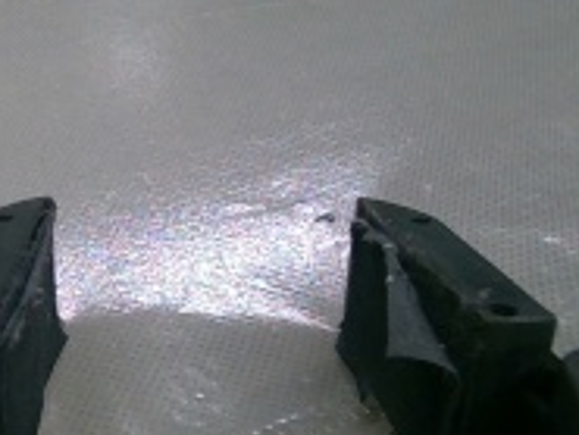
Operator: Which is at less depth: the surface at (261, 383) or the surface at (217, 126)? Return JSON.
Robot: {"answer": "surface at (261, 383)"}
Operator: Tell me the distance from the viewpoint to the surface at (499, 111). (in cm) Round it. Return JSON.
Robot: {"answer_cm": 23}
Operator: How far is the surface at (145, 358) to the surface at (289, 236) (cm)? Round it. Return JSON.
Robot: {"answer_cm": 5}
